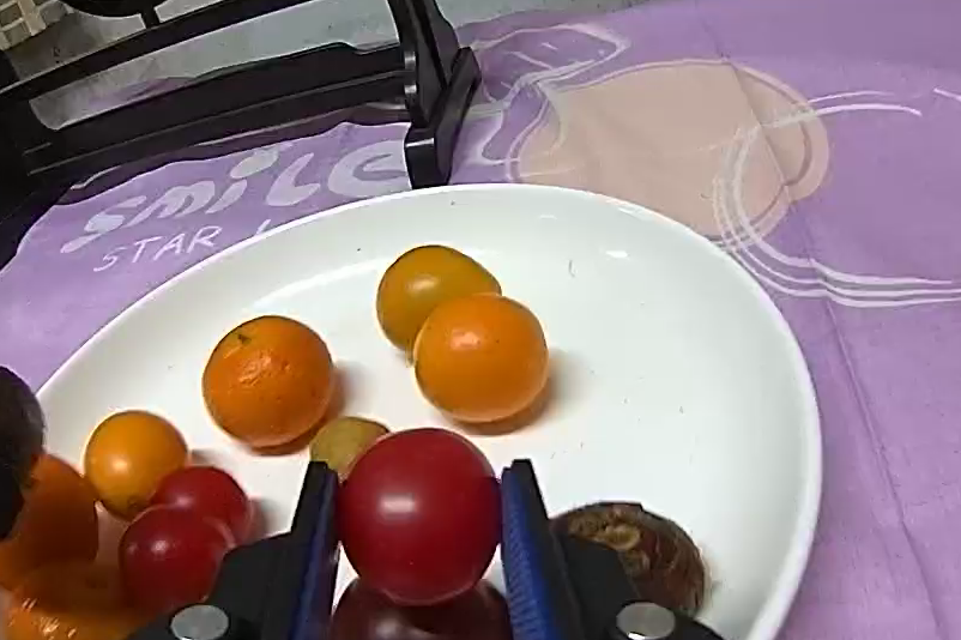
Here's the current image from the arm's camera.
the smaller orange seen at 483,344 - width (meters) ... 0.038
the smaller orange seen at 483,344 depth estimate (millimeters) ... 203
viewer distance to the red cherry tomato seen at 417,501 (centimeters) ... 11.4
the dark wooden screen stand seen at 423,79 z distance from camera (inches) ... 14.9
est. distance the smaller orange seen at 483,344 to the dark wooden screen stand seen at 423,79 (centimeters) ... 21.7
